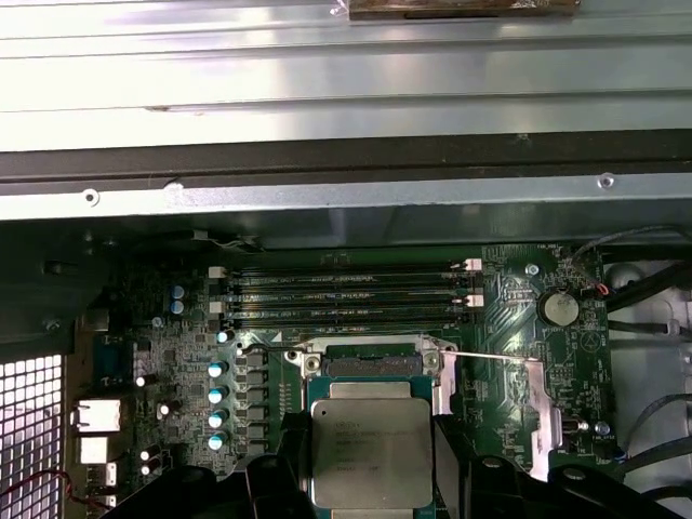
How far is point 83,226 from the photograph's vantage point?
0.184 metres

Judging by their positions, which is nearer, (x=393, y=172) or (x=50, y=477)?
(x=393, y=172)

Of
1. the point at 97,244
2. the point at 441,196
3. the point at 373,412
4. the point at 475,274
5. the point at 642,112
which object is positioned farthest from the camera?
the point at 642,112

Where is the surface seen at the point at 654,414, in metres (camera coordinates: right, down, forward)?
(0.190, 0.092, 0.260)

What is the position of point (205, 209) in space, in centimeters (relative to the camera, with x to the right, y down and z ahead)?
(-3.8, -1.5, 11.5)

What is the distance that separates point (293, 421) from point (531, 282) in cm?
17.7

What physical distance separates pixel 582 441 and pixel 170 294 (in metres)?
0.262

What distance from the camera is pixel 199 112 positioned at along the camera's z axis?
11.54 inches

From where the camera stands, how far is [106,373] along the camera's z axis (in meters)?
0.251

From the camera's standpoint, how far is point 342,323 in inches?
10.14

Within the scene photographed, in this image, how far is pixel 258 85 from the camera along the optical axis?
294mm

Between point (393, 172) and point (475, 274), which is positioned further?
point (475, 274)

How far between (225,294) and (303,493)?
17.8 cm

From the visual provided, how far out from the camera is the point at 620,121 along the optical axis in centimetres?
28.8

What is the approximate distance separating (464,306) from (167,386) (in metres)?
0.185

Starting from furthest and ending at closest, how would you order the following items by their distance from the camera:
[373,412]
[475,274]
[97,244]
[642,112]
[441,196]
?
[642,112]
[475,274]
[97,244]
[373,412]
[441,196]

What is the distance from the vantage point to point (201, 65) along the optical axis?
296 millimetres

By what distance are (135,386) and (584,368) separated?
0.884ft

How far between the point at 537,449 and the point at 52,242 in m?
0.237

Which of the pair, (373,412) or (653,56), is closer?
(373,412)

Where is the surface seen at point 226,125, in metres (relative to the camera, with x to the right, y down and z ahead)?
(-0.082, -0.096, 0.292)

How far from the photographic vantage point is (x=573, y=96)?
0.951ft

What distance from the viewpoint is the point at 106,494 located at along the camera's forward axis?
0.238 m
